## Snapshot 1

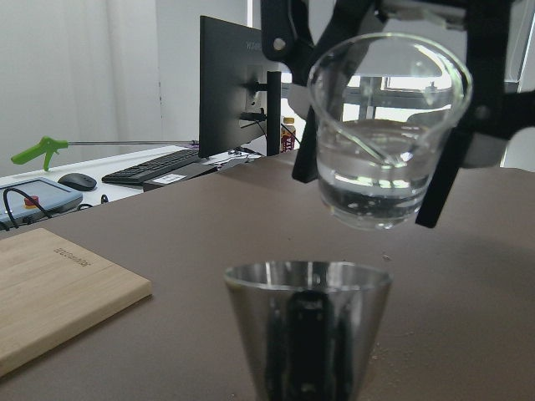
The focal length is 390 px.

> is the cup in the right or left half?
right
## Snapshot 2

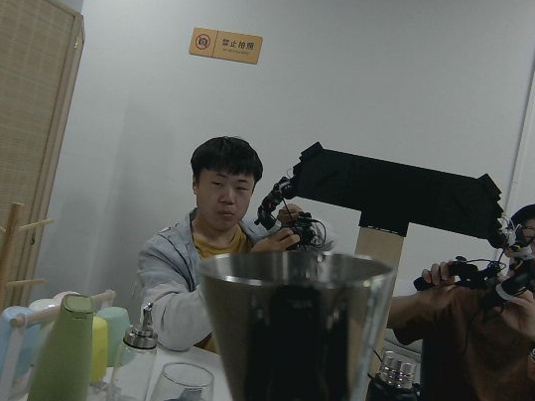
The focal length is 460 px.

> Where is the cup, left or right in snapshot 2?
left
